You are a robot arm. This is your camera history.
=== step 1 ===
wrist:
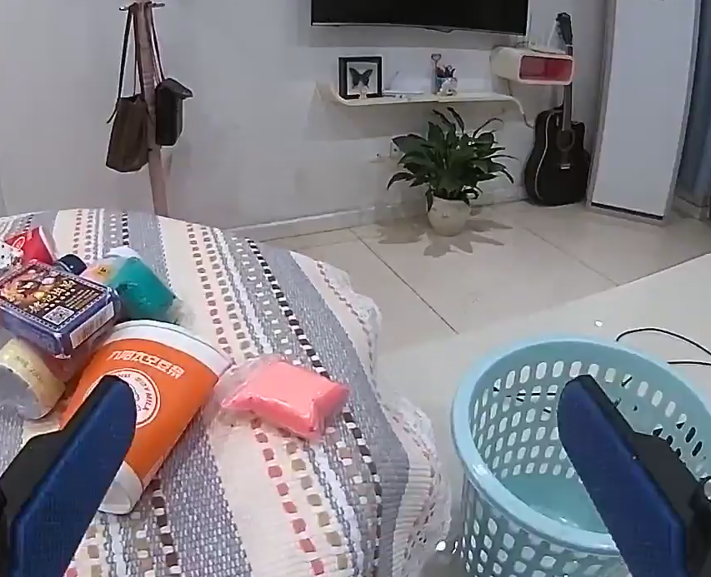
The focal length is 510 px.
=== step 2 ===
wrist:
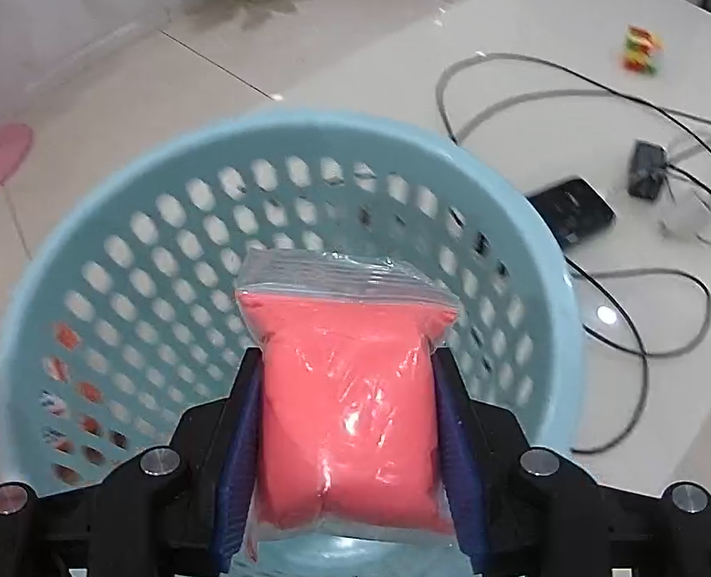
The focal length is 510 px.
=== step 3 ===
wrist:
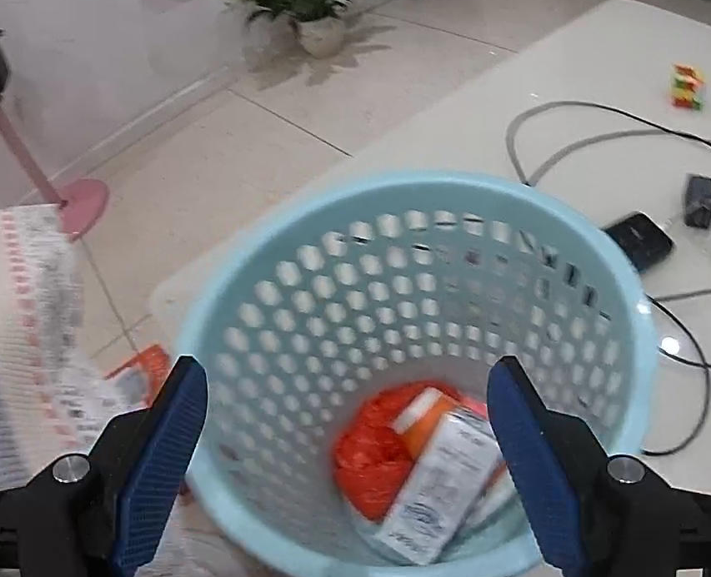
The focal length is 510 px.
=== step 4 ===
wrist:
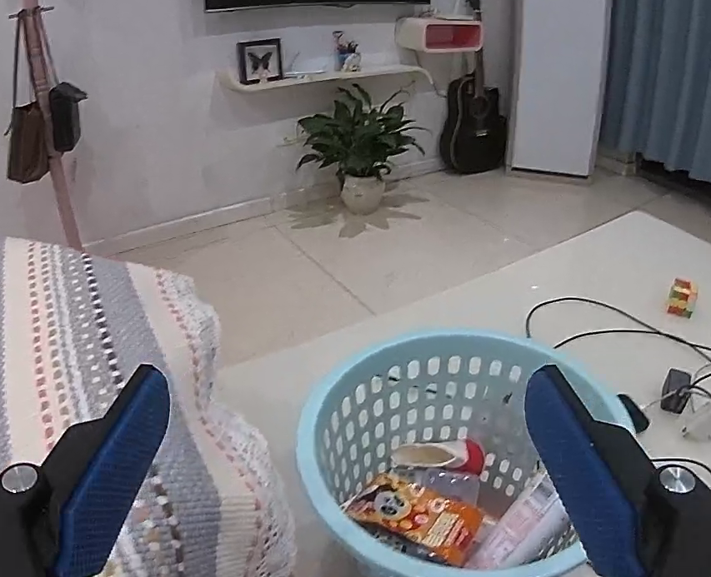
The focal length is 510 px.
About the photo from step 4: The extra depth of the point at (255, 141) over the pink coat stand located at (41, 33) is 82.5 cm.
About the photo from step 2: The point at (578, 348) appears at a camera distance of 18.6 cm.
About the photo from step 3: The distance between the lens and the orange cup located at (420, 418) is 43.3 cm.
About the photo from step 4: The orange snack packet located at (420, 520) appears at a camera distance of 40.5 cm.
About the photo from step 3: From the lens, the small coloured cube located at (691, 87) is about 68.4 cm away.
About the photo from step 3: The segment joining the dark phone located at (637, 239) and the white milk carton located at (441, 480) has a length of 40.1 cm.
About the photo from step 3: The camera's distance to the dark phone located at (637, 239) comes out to 56.6 cm.
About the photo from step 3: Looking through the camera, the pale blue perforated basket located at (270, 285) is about 35.4 cm away.
